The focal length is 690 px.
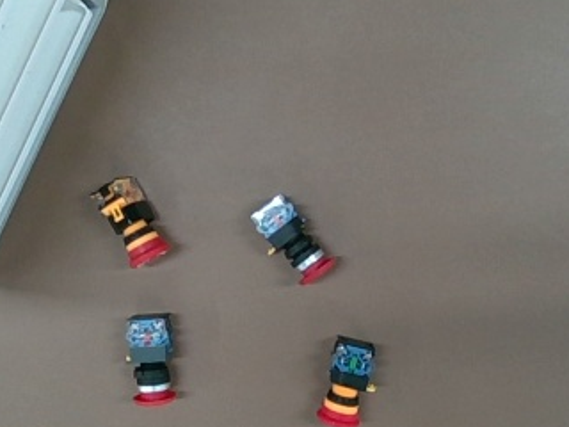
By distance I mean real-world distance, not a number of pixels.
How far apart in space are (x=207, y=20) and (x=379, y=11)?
0.495ft

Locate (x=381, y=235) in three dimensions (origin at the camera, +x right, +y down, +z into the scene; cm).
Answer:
(8.6, 2.0, 61.3)

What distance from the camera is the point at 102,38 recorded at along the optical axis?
609 millimetres

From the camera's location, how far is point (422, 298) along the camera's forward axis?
0.62m

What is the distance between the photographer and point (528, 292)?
24.14 inches

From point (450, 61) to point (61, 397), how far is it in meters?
0.46

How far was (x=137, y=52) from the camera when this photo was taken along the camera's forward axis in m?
0.61

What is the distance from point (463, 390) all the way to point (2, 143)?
1.478 feet

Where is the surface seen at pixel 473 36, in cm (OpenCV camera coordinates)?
(16.5, -15.4, 60.0)

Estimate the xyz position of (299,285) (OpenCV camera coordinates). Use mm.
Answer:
(14, 65, 619)

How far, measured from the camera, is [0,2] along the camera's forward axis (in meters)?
0.45

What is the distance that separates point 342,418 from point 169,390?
0.16 m

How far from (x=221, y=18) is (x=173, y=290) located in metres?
0.24

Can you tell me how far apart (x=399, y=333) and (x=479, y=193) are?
0.14 meters

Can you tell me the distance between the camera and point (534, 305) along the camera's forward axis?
0.61 meters

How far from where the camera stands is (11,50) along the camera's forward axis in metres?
0.50

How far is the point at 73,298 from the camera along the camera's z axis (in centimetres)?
62.6

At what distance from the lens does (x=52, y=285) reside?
0.63 meters
